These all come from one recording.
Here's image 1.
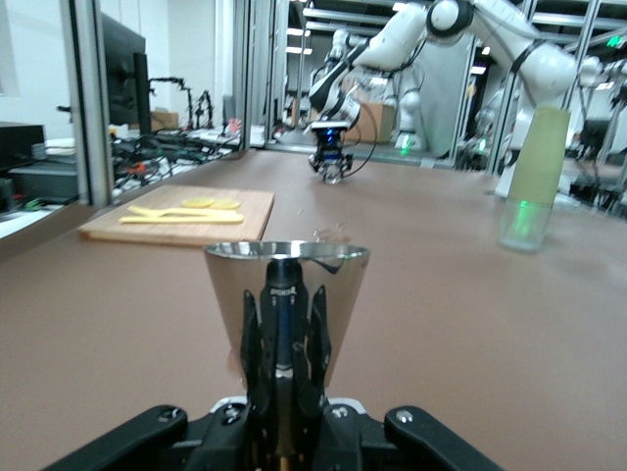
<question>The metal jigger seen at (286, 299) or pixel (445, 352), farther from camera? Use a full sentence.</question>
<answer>In terms of distance to the camera, between the metal jigger seen at (286, 299) and pixel (445, 352) the larger belongs to pixel (445, 352).</answer>
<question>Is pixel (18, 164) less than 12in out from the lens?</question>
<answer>no</answer>
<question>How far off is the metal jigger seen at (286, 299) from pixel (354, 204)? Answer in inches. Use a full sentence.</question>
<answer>Pixel (354, 204) and the metal jigger seen at (286, 299) are 31.0in apart.</answer>
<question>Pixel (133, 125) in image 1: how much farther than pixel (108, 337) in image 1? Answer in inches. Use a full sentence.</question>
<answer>The depth of pixel (133, 125) in image 1 minus the depth of pixel (108, 337) in image 1 comes out to 39.6in.</answer>
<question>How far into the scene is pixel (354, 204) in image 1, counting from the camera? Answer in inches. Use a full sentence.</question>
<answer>From the look of it, pixel (354, 204) in image 1 is 34.4in from the camera.</answer>
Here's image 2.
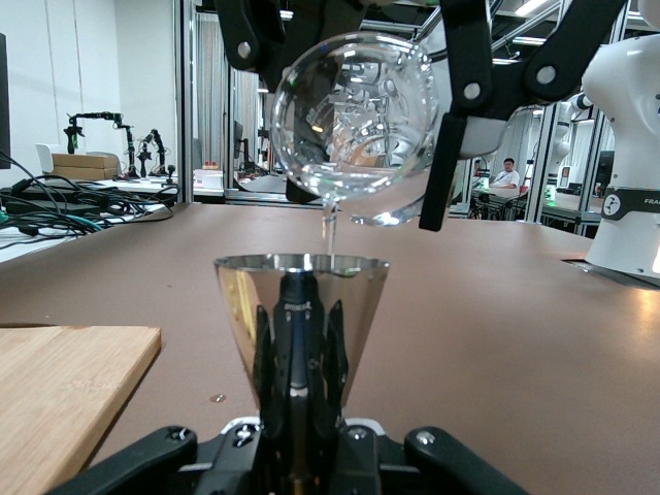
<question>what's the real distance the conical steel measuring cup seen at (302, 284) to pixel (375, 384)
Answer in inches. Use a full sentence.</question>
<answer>The actual distance between the conical steel measuring cup seen at (302, 284) and pixel (375, 384) is close to 8.7in.</answer>
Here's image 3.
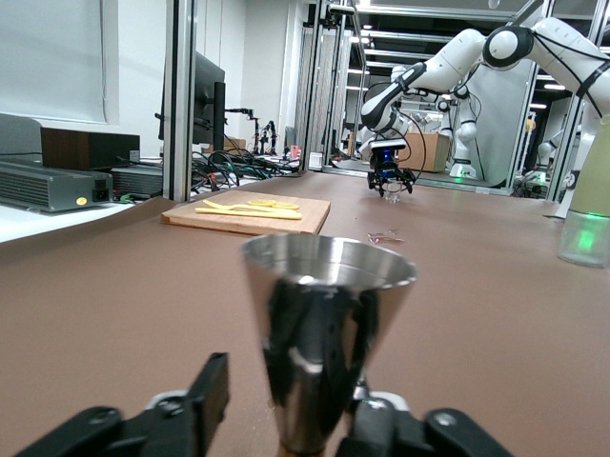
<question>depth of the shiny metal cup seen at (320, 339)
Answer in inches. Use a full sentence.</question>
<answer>The distance from the camera to the shiny metal cup seen at (320, 339) is 3.7in.</answer>
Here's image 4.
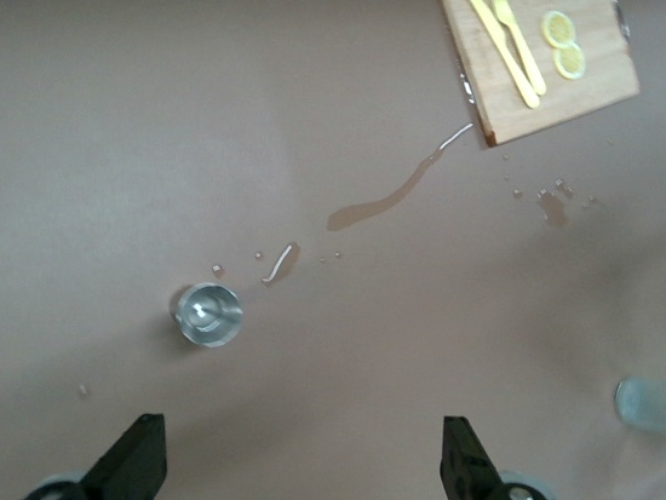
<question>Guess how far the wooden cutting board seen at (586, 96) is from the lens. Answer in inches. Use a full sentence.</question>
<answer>The image puts the wooden cutting board seen at (586, 96) at a depth of 27.0in.</answer>
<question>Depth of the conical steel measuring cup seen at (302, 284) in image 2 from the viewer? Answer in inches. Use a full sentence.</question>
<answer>The distance from the camera to the conical steel measuring cup seen at (302, 284) in image 2 is 4.0in.</answer>
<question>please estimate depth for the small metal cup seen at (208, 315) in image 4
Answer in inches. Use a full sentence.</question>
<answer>In camera coordinates, the small metal cup seen at (208, 315) in image 4 has a depth of 17.7in.</answer>
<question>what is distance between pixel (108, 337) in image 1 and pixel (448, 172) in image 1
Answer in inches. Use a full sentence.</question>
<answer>The distance of pixel (108, 337) in image 1 from pixel (448, 172) in image 1 is about 64.9in.</answer>
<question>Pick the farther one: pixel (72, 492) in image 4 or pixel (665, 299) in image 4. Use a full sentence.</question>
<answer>Checking pixel (72, 492) in image 4 against pixel (665, 299) in image 4, the farther from the camera turns out to be pixel (665, 299) in image 4.</answer>
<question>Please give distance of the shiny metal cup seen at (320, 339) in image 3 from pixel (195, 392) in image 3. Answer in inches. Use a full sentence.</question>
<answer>The shiny metal cup seen at (320, 339) in image 3 and pixel (195, 392) in image 3 sit about 2.3in from each other.</answer>
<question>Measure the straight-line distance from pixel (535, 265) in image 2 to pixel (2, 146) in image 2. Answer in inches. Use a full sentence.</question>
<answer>As the crow flies, pixel (535, 265) in image 2 to pixel (2, 146) in image 2 is 43.4in.</answer>
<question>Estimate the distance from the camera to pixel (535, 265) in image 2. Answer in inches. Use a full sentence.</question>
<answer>The z-distance from the camera to pixel (535, 265) in image 2 is 28.9in.</answer>
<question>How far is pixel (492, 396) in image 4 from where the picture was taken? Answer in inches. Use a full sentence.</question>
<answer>In camera coordinates, pixel (492, 396) in image 4 has a depth of 24.1in.</answer>
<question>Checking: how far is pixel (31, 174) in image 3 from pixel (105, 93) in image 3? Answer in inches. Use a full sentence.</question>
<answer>distance from pixel (31, 174) in image 3 to pixel (105, 93) in image 3 is roughly 109.6in</answer>
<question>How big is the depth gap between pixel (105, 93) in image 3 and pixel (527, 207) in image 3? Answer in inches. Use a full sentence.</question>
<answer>The additional distance from the camera to pixel (105, 93) in image 3, beyond pixel (527, 207) in image 3, is 59.6in.</answer>
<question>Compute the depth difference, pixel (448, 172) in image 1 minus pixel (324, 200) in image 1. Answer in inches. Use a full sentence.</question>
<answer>Subtracting the depth of pixel (324, 200) in image 1 from that of pixel (448, 172) in image 1 gives 33.0in.</answer>
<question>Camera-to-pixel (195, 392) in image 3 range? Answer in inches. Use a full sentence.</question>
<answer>From the look of it, pixel (195, 392) in image 3 is 4.9in from the camera.</answer>
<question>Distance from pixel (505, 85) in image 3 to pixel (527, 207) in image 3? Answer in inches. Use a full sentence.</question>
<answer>Between pixel (527, 207) in image 3 and pixel (505, 85) in image 3, the distance is 64.4in.</answer>
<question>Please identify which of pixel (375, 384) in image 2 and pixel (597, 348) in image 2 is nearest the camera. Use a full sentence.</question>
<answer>When pixel (375, 384) in image 2 and pixel (597, 348) in image 2 are compared by distance to the camera, the closer is pixel (375, 384) in image 2.</answer>
